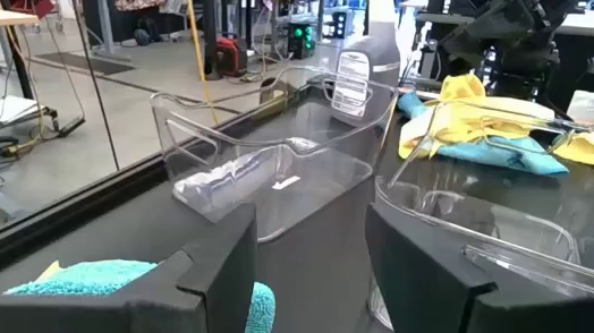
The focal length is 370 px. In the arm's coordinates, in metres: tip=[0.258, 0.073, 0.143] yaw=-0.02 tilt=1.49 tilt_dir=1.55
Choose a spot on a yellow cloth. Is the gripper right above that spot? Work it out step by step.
Yellow cloth: at (464, 122)
Going straight down, the gripper lands: below the image
Offset right in the image ≈ 0.237 m
Offset up in the image ≈ 0.374 m
Image right, in the arm's axes = (cos(yaw), sin(yaw)) = (cos(-0.02), sin(-0.02)) = (1.000, -0.020)
Image up, in the arm's axes = (-sin(yaw), cos(yaw)) = (0.020, 1.000)
Move = offset right · image right + offset up · image up = 0.237 · (1.000, -0.020) + 0.374 · (0.020, 1.000) = (0.244, 0.369) m
New position = tip + move = (0.258, 0.073) + (0.244, 0.369) = (0.502, 0.442) m
Length of the move = √(0.244² + 0.369²) = 0.442 m
Lined up (within 0.02 m)? 0.442 ≥ 0.02, so no
